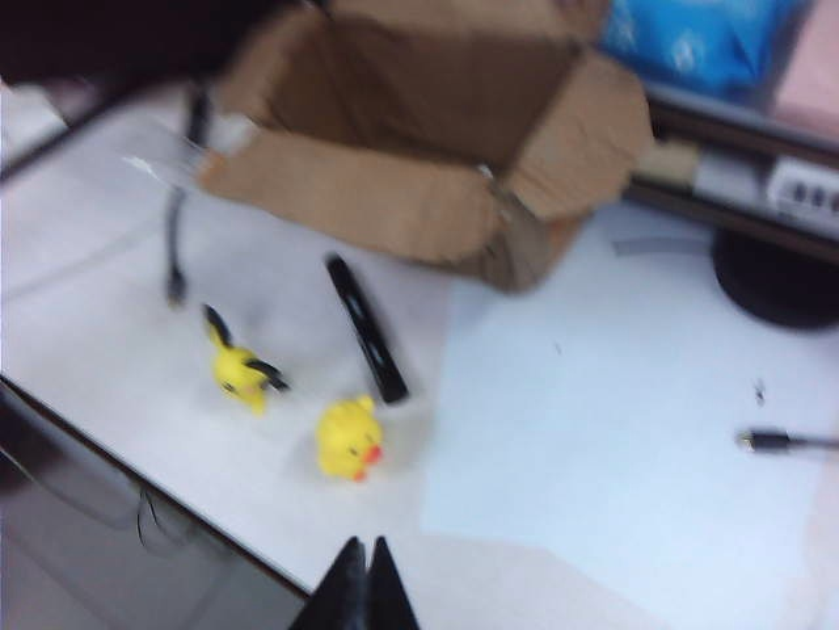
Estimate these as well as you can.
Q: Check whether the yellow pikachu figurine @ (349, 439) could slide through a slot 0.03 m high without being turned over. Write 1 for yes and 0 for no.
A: 0
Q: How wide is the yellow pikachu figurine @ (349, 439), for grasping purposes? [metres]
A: 0.038
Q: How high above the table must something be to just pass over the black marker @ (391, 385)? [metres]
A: 0.016
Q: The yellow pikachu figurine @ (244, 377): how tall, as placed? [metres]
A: 0.057
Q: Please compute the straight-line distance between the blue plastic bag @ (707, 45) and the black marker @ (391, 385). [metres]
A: 0.292
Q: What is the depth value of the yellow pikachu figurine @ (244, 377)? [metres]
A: 0.373
